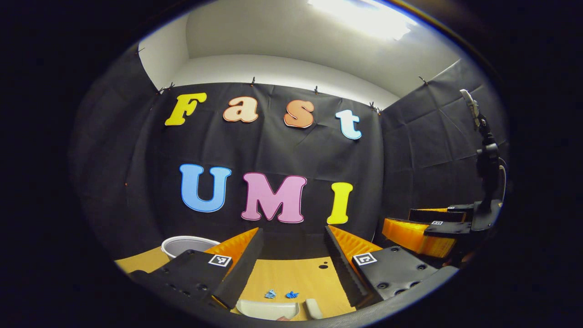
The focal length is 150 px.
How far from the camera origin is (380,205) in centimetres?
80.0

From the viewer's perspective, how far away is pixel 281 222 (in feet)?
2.369

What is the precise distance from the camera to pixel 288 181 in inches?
30.12

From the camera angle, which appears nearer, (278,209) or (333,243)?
(333,243)

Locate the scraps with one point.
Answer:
[292,294]

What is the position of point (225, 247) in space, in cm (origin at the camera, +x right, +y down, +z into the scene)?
(-5.3, 7.4, 9.1)

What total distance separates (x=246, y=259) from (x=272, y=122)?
32.91 inches

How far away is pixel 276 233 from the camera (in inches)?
27.88

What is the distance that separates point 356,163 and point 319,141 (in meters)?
0.283

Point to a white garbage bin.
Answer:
(189, 243)

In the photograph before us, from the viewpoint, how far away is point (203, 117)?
2.496 feet

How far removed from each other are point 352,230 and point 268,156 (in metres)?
0.717

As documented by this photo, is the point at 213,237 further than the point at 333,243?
Yes

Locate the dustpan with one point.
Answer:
(267, 309)

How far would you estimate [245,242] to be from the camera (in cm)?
10.4

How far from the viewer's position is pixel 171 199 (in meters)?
0.612

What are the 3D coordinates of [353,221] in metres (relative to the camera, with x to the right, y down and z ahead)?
(0.383, 0.389, 0.779)

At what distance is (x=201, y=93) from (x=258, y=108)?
504mm

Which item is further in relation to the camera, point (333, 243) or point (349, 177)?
point (349, 177)

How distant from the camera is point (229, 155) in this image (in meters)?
0.747
